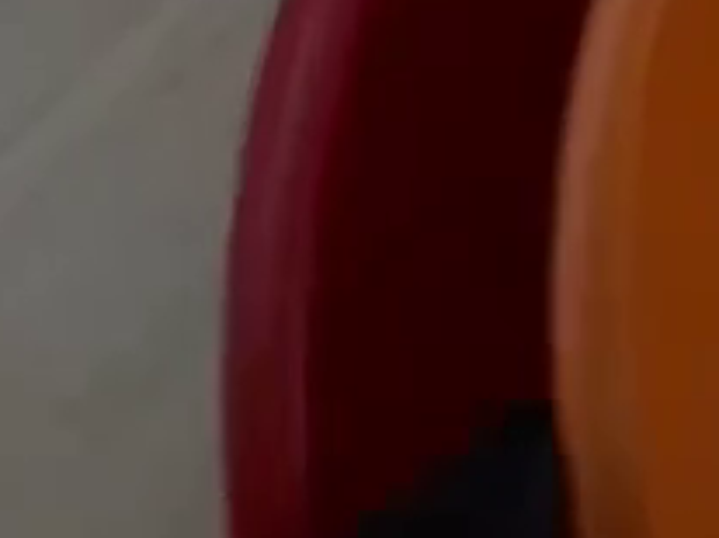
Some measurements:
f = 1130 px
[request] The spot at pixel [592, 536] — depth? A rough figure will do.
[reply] 9cm
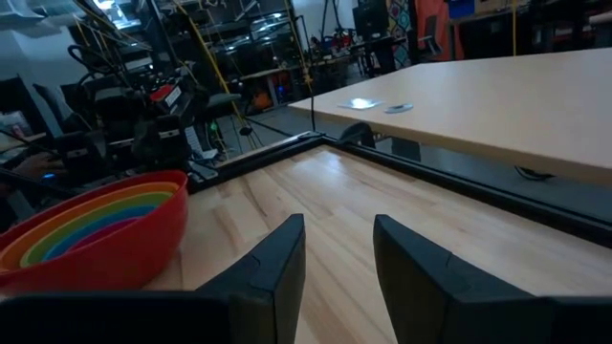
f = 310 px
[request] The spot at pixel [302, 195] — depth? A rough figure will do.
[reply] 56cm
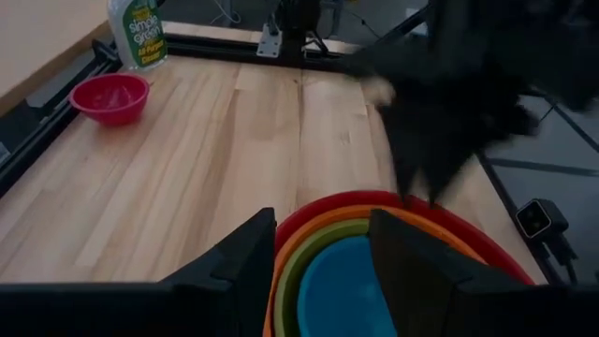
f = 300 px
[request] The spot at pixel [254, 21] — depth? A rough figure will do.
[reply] 289cm
